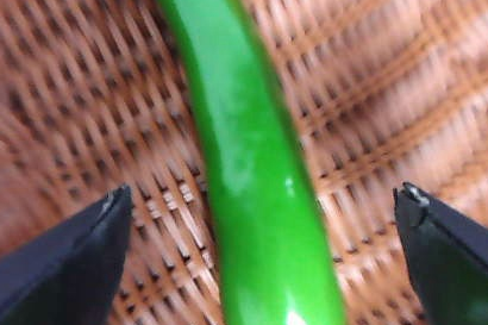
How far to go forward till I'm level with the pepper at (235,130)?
1.0 cm.
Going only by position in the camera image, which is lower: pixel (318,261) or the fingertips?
Pixel (318,261).
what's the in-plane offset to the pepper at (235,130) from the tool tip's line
Left 0.8 cm, then up 1.5 cm.
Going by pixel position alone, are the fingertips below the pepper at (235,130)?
Yes.
